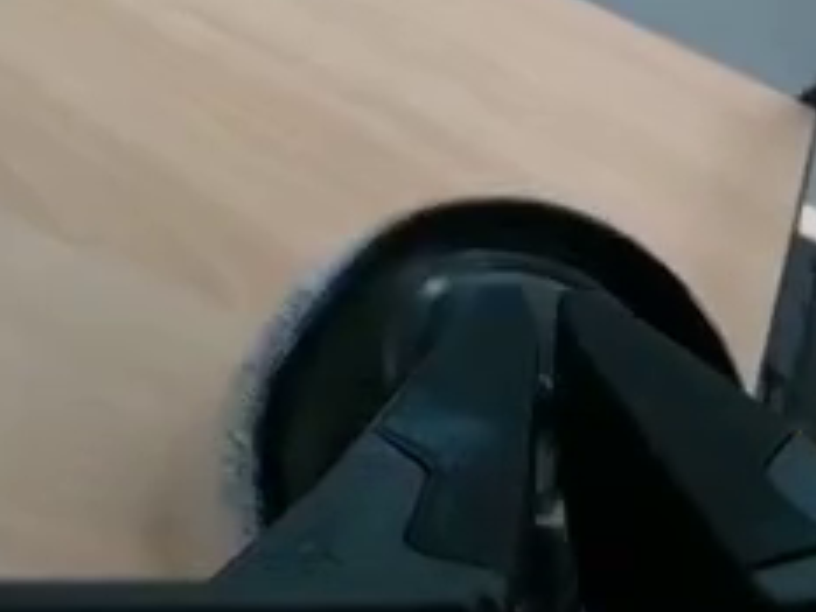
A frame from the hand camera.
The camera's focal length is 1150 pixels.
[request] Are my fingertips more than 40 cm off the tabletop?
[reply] No.
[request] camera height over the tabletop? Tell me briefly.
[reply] The camera is 27.3 cm above the tabletop.
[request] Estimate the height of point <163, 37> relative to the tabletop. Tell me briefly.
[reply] Measured up from the tabletop, point <163, 37> is at 0.0 cm.
